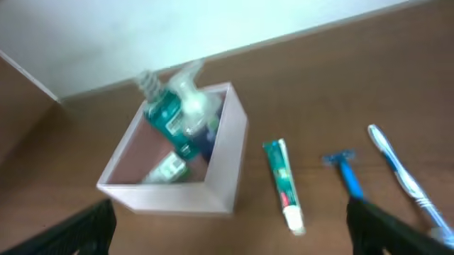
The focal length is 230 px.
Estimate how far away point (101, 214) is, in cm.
8.5
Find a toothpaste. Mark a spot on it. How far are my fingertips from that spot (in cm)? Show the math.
Where the fingertips would meet: pixel (224, 211), depth ≈ 9.5 cm
Toothpaste: pixel (274, 147), depth ≈ 37.0 cm
Ahead = object depth - fingertip depth = 37.0 - 9.5 = 27.5 cm
Right of the fingertips ≈ 8.0 cm
Down from the fingertips ≈ -0.1 cm
Straight-line distance = √(ahead² + right² + down²) = √(27.5² + 8.0² + (-0.1)²) = 28.6 cm
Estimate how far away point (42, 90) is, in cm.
96.7
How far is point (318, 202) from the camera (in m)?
0.300
